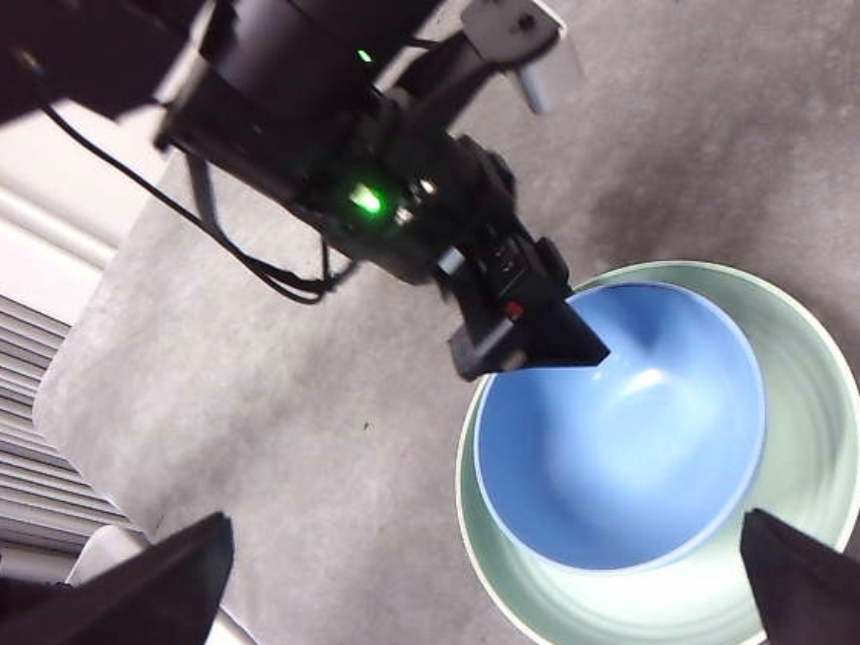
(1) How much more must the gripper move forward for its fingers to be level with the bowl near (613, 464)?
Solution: 20.4 cm
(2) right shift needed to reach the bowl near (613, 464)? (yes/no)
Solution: yes
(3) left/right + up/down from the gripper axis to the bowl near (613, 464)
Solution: 6.3 cm to the right, 10.0 cm down
